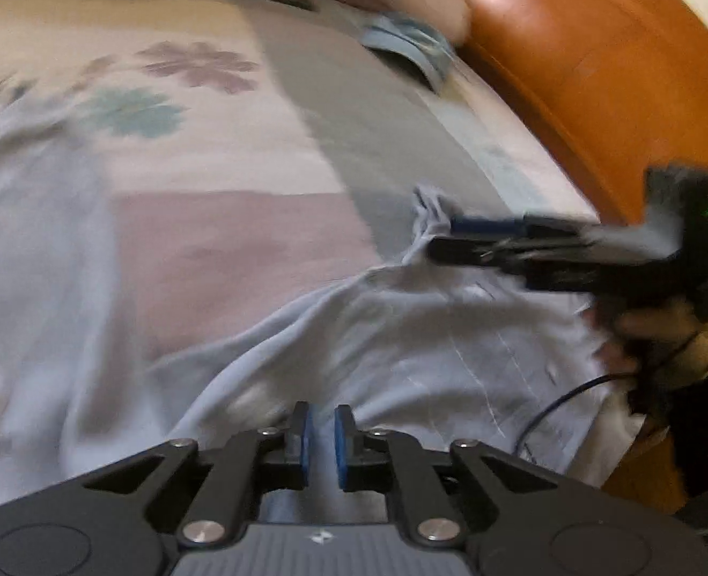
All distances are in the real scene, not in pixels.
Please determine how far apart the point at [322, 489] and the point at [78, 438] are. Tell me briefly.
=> Roughly 9.6cm.
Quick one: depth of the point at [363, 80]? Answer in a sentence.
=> It's roughly 46.0cm from the lens.
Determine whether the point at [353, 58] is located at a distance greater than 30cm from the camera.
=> Yes.
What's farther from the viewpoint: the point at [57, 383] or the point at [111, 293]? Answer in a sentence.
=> The more distant is the point at [111, 293].
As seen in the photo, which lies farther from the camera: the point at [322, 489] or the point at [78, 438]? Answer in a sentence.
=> That's the point at [322, 489].
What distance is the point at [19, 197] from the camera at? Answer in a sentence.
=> The camera is 14.7cm from the point at [19, 197].
